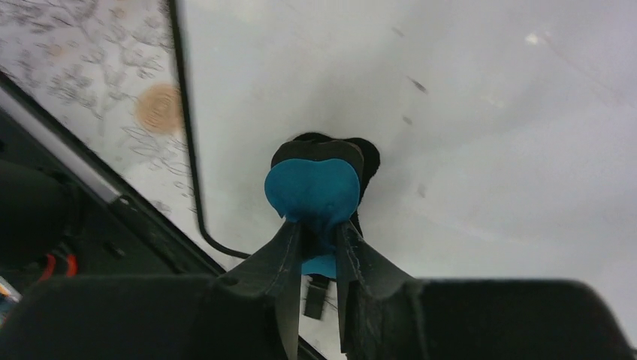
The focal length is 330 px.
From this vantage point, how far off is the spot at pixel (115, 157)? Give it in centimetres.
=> Estimated at 22.7cm.
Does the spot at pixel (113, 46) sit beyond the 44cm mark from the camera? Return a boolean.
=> False
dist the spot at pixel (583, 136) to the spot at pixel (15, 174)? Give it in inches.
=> Estimated: 10.8in.
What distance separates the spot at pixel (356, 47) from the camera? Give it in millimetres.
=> The camera is 110mm from the spot at pixel (356, 47).
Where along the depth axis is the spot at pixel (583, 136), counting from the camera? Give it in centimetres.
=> Its depth is about 12.8cm.
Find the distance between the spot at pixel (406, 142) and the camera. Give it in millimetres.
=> About 133mm from the camera.
